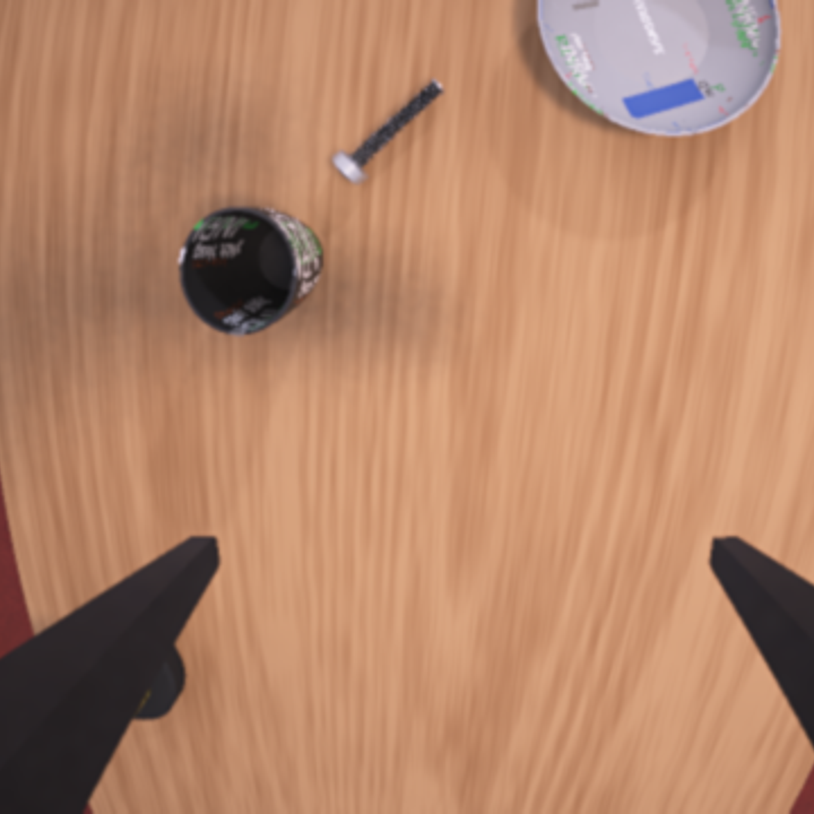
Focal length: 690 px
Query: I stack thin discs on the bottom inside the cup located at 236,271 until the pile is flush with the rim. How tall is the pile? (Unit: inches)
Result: 2.8
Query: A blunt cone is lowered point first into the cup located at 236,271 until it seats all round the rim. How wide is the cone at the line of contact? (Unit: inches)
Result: 1.9
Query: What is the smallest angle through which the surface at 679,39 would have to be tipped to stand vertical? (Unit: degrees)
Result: 90
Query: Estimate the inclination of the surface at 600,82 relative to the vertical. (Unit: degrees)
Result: 53
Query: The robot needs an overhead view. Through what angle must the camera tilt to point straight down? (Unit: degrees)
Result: 19
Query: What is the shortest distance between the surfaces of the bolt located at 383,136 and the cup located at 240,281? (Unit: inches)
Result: 1.1
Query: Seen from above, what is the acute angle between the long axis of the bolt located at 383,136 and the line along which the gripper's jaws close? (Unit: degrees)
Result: 42
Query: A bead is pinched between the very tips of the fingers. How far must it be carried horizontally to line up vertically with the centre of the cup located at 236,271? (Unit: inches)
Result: 4.4
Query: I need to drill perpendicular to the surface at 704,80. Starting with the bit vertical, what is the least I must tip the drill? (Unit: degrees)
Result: 32
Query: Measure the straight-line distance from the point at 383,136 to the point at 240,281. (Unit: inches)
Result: 3.8
